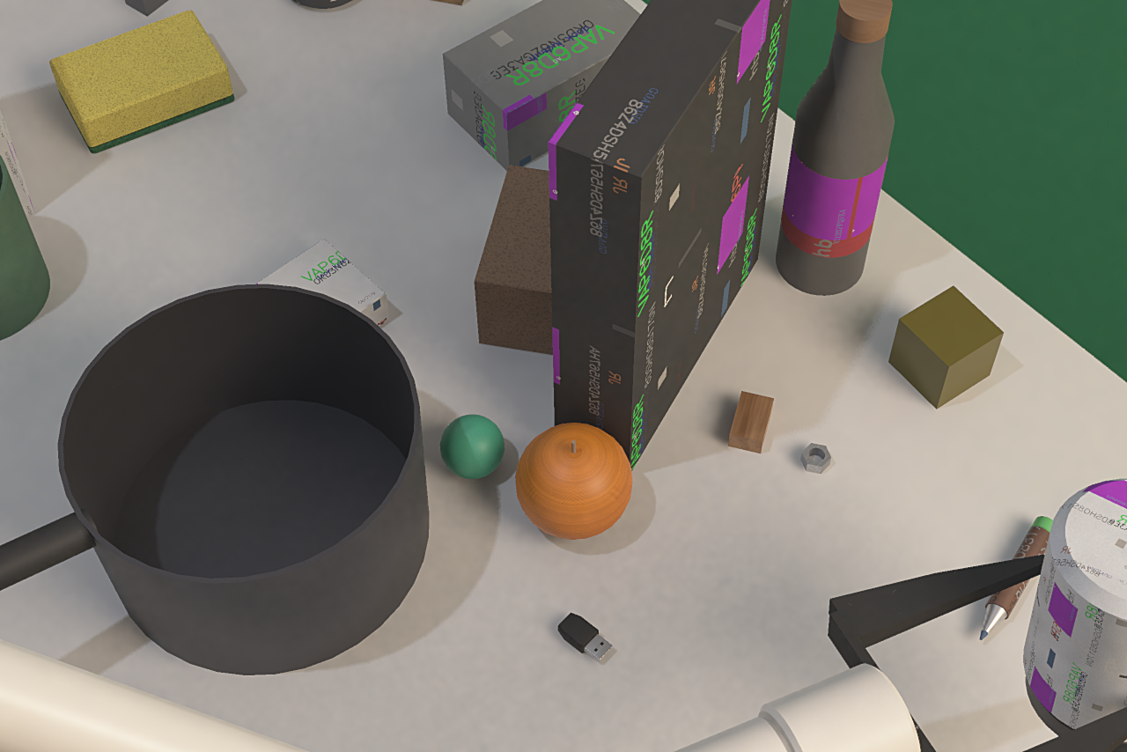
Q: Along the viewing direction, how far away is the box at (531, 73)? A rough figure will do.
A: 47 inches
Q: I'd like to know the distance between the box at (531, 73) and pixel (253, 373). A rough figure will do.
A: 12 inches
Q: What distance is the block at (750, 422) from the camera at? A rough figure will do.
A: 42 inches
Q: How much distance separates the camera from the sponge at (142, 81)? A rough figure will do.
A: 48 inches
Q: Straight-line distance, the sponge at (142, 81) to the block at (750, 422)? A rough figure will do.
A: 20 inches
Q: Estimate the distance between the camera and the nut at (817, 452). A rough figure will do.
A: 42 inches
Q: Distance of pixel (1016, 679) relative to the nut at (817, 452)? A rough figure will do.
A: 7 inches
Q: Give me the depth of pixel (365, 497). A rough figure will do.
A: 41 inches
